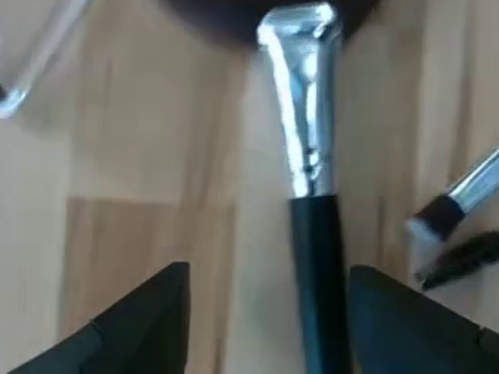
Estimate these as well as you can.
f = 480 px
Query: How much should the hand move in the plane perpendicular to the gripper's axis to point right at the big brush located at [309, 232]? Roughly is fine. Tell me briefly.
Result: 1 cm to the right and 1 cm up.
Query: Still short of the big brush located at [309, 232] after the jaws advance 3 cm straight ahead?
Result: nope
